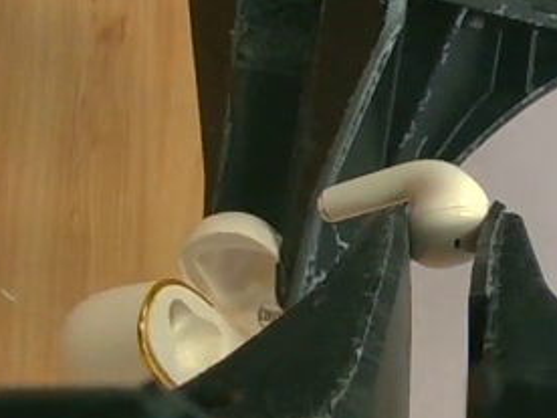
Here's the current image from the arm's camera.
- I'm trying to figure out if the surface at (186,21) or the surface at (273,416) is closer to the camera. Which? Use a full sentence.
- Between the surface at (273,416) and the surface at (186,21), the nearer to the camera turns out to be the surface at (273,416).
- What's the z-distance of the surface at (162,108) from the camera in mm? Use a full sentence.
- The distance between the lens and the surface at (162,108) is 477 mm.
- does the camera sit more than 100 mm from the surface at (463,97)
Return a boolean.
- True
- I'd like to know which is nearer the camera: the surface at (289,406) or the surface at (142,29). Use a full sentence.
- Comparing the surface at (289,406) with the surface at (142,29), the nearer to the camera is the surface at (289,406).
